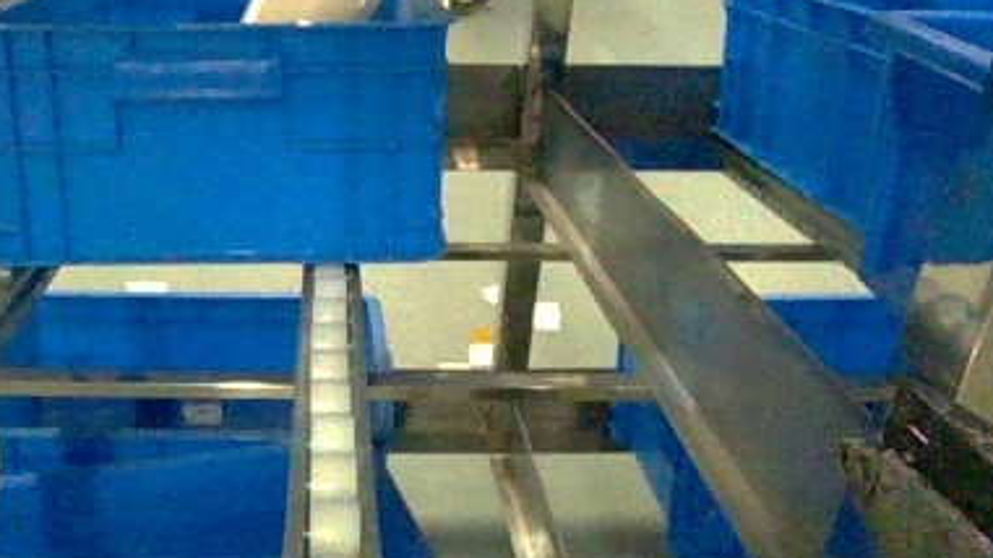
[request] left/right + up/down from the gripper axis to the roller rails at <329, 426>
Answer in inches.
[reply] 0.6 in left; 11.9 in down
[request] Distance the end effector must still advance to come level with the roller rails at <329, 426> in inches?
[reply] 12.9 in
